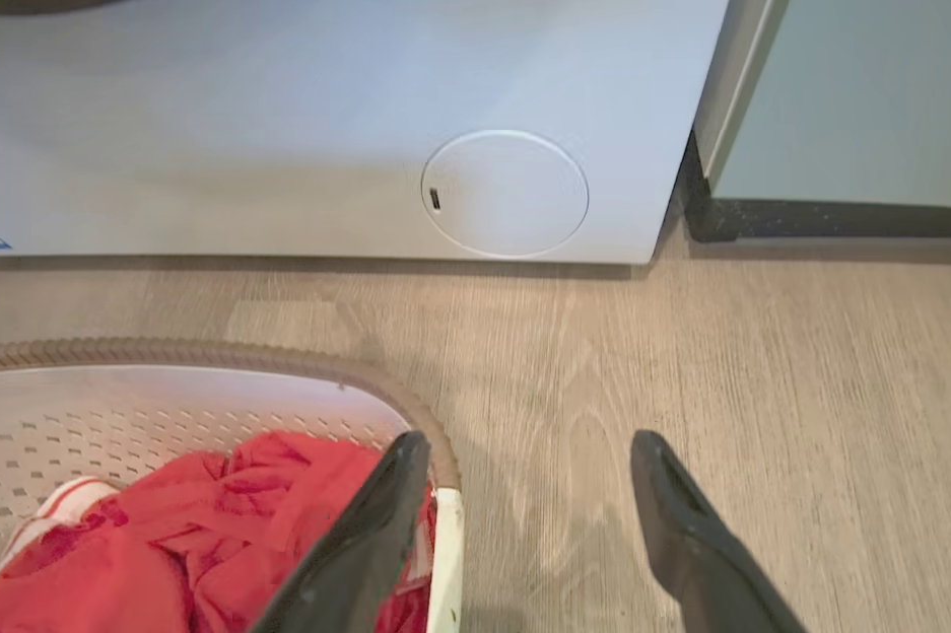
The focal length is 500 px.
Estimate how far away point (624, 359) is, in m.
0.387
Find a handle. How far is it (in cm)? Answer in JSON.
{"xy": [445, 587], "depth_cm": 16.8}
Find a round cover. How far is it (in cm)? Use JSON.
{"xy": [504, 194], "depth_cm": 32.5}
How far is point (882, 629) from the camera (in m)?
0.295
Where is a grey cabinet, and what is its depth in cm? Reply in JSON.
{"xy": [941, 100], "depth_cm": 26.7}
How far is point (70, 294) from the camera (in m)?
0.434
